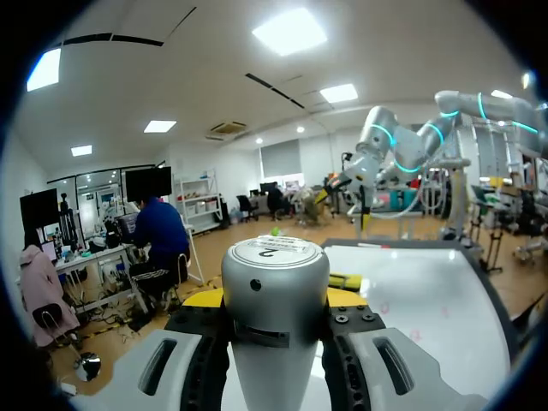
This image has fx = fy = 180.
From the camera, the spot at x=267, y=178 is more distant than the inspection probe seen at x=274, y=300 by 19.5 ft.
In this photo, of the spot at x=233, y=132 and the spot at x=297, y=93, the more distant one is the spot at x=233, y=132.
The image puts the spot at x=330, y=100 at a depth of 9.5 ft.
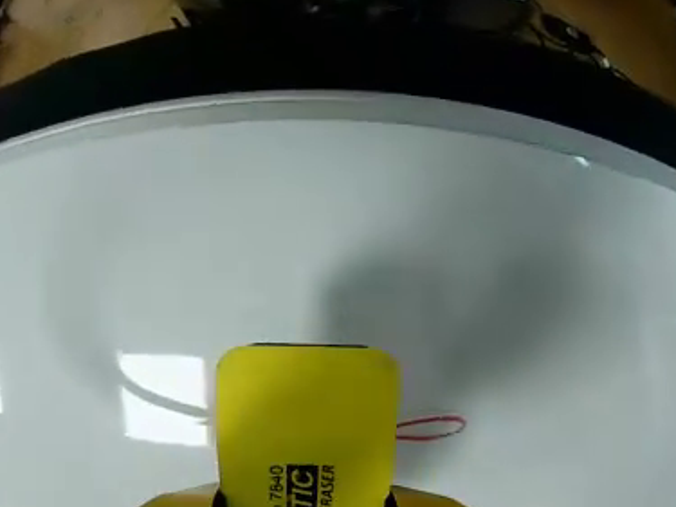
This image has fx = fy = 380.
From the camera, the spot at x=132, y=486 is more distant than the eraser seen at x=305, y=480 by 0.3 ft.
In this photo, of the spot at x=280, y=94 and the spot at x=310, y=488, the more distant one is the spot at x=280, y=94.
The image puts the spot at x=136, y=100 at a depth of 0.6 ft.
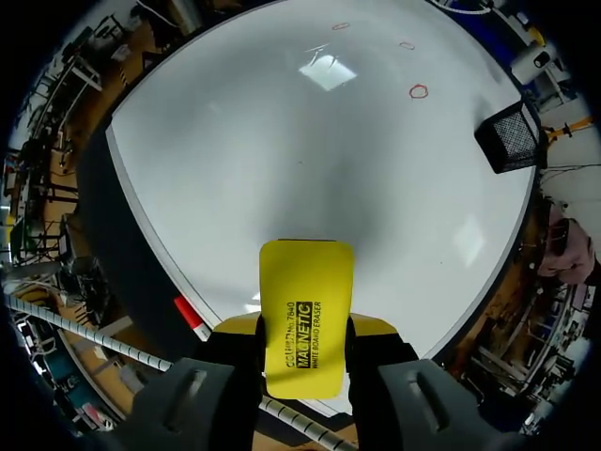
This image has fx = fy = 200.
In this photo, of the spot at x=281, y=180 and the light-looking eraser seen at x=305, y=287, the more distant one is the spot at x=281, y=180.
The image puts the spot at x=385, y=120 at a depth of 0.6 ft.
